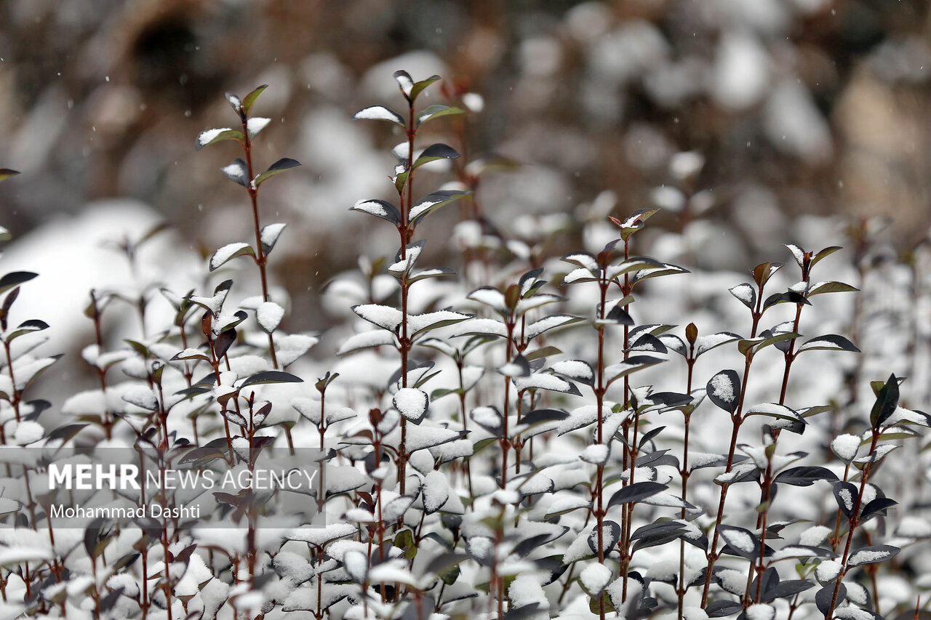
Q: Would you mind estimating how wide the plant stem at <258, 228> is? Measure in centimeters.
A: approximately 0.3 centimeters
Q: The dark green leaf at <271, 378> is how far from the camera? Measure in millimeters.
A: approximately 489 millimeters
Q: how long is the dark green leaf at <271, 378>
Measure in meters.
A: approximately 0.032 meters
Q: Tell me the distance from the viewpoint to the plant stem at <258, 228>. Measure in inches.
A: approximately 21.6 inches
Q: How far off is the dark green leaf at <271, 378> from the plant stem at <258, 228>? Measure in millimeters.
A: approximately 106 millimeters
